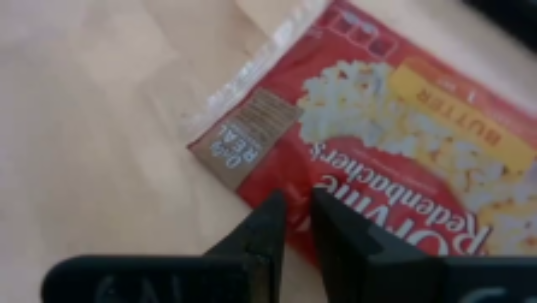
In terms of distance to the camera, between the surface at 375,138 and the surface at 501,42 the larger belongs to the surface at 501,42.
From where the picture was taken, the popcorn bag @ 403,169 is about 11 cm away.
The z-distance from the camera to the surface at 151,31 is 14 cm.
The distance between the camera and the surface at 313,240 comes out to 10 cm.
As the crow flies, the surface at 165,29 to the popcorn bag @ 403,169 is 13 cm.
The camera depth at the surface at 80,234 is 10 cm.
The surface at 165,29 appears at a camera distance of 14 cm.
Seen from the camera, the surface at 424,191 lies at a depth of 11 cm.
